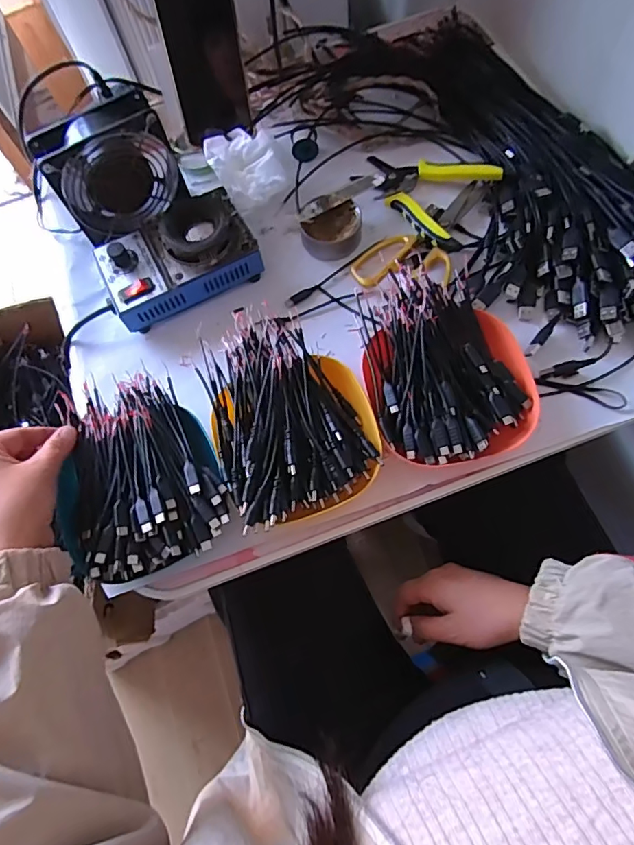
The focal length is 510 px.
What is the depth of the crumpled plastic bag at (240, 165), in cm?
55.3
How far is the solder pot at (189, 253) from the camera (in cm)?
51.1
